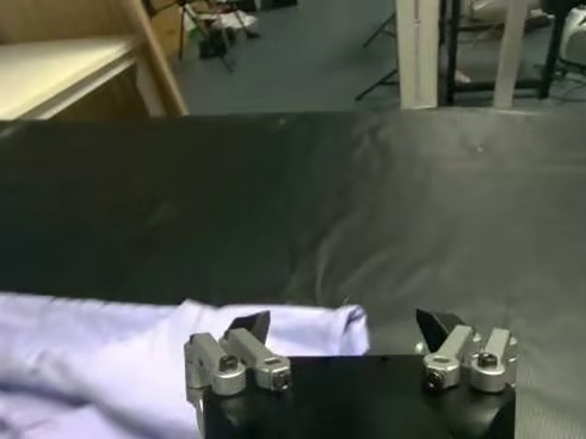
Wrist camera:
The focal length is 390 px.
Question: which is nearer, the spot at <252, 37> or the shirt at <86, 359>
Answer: shirt at <86, 359>

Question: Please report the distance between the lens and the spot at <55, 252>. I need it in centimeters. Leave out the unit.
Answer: 46.6

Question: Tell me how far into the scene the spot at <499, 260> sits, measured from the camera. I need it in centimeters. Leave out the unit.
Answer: 32.9

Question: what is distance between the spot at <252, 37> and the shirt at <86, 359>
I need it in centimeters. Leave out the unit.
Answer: 411.0

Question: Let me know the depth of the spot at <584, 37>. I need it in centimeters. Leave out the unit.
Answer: 206.7

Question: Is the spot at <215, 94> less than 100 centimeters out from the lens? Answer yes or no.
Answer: No

